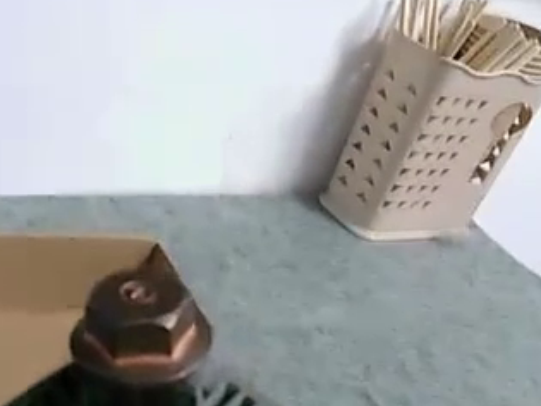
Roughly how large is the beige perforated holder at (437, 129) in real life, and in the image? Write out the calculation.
Physical span ≈ 15.5 cm
Opposite edges: (396, 238), (467, 70)
Span in pixels = sqrt((467 - 396)^2 + (238 - 70)^2) = 182 px
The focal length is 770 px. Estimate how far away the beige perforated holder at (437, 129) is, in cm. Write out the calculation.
Depth = focal length * physical span / span in pixels = 770 * 15.5 / 182 = 65.6 cm
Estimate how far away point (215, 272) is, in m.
0.543
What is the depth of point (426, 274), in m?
0.638
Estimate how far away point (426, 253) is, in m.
0.674
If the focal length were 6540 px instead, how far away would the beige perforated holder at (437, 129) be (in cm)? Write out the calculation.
Depth = focal length * physical span / span in pixels = 6540 * 15.5 / 182 = 557.0 cm
